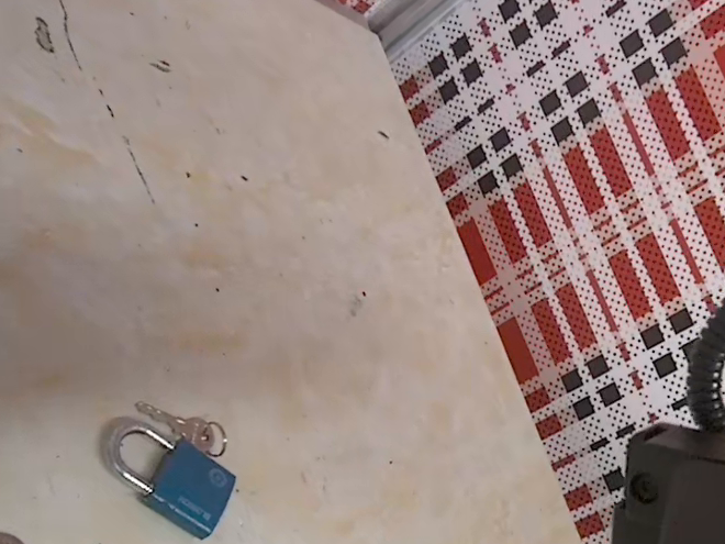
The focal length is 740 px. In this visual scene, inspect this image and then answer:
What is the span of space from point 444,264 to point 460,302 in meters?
0.038

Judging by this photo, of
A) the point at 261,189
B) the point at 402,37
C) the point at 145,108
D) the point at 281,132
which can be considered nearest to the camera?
the point at 145,108

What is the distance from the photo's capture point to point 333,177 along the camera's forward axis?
0.661 metres

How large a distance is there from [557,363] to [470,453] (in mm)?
206

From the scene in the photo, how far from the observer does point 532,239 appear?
0.796 metres

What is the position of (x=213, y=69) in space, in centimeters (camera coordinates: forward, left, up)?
(61.7, 9.6, 13.2)

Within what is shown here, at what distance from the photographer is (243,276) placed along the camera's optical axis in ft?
1.739

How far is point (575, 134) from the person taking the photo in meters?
0.770

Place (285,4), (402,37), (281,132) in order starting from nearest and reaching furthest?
(281,132) → (285,4) → (402,37)

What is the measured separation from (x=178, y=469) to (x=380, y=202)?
1.124 ft

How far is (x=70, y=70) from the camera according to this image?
51.7 centimetres

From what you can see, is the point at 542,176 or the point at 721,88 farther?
the point at 542,176

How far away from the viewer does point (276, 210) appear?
0.588 metres

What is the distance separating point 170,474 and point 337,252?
248mm

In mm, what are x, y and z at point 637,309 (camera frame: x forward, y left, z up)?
(716, -275, -32)

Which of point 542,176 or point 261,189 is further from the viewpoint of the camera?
point 542,176

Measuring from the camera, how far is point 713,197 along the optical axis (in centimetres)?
67.2

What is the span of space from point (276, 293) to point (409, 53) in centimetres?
44.0

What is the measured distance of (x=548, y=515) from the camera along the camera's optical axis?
0.651 metres

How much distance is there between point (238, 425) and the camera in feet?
1.531

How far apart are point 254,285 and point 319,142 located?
177mm

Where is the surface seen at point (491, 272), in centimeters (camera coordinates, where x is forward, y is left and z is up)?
(82.6, -14.3, 0.1)

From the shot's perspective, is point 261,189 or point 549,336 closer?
point 261,189
